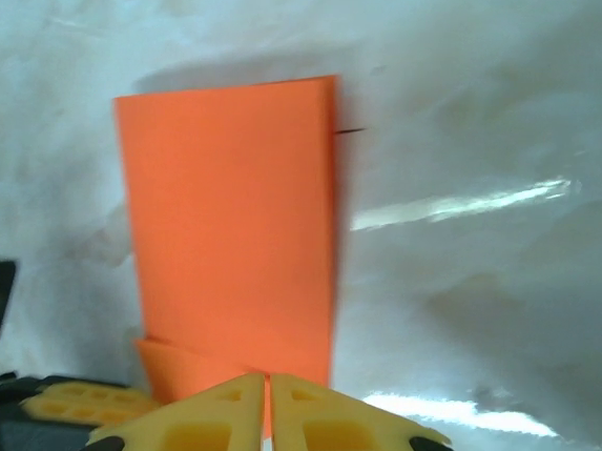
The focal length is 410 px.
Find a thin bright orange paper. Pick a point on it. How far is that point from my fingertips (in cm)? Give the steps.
Where the fingertips would meet: at (268, 392), depth ≈ 9.3 cm
Thin bright orange paper: at (229, 166), depth ≈ 13.8 cm
Ahead = object depth - fingertip depth = 13.8 - 9.3 = 4.5 cm
Right of the fingertips ≈ -1.3 cm
Down from the fingertips ≈ -5.9 cm
Straight-line distance = √(ahead² + right² + down²) = √(4.5² + (-1.3)² + (-5.9)²) = 7.5 cm
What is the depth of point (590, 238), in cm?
8.1
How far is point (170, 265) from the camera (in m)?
0.166
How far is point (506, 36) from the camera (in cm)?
8.5
